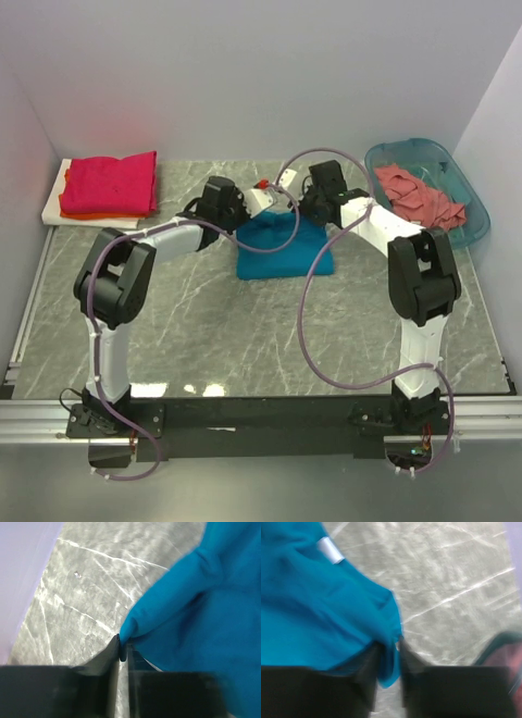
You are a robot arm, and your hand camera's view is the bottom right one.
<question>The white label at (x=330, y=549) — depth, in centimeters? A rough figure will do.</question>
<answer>16 cm or so.</answer>
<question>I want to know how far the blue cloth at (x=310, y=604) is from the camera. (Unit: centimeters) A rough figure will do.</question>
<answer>16 cm.</answer>
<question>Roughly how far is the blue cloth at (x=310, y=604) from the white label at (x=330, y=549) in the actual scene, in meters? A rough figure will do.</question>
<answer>approx 0.06 m</answer>
